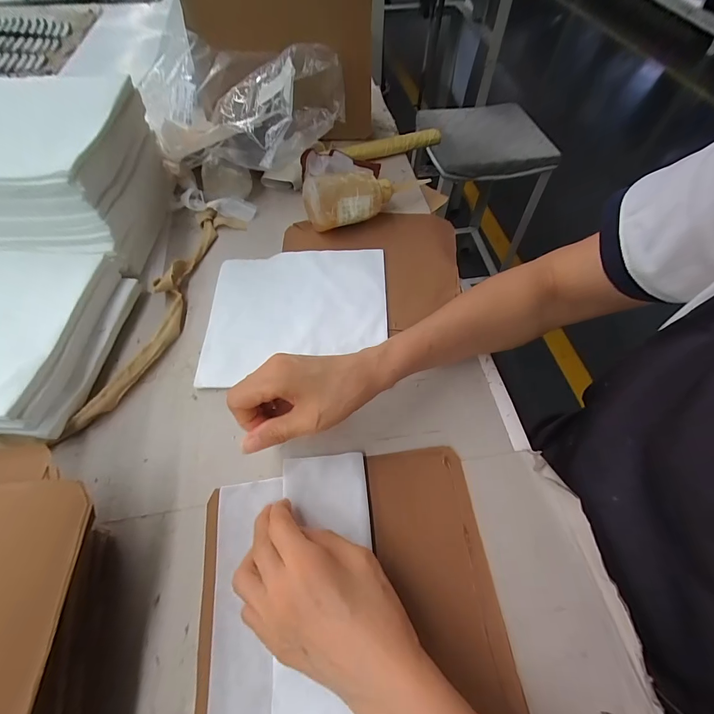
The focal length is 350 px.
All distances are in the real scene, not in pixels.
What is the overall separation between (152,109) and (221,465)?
595mm

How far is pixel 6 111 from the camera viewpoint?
0.483m

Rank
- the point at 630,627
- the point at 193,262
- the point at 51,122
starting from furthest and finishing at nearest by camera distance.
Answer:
1. the point at 51,122
2. the point at 193,262
3. the point at 630,627

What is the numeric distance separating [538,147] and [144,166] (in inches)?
36.81

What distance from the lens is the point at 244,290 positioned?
417 mm

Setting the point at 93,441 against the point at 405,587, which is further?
the point at 93,441

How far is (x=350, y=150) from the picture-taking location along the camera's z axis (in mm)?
555

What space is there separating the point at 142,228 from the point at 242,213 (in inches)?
5.11

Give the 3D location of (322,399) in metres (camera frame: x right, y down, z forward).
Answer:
(-0.026, 0.032, 0.264)

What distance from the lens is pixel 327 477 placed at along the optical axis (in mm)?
308

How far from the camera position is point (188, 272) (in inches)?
17.61

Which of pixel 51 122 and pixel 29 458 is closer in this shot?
pixel 29 458

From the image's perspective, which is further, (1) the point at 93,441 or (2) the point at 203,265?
(2) the point at 203,265

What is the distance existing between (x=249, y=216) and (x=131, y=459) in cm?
34.4

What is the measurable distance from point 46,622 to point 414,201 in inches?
22.29

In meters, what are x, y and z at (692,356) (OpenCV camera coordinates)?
(0.218, 0.000, 0.230)

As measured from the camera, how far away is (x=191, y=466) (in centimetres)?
32.5

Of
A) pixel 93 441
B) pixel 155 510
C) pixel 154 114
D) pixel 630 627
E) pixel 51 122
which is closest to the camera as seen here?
pixel 630 627

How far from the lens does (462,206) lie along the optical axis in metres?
1.562

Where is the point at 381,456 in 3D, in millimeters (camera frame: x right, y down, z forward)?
(23, 92, 326)

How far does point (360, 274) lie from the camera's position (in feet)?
1.434

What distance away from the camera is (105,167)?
388 mm

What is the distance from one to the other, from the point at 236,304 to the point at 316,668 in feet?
1.095
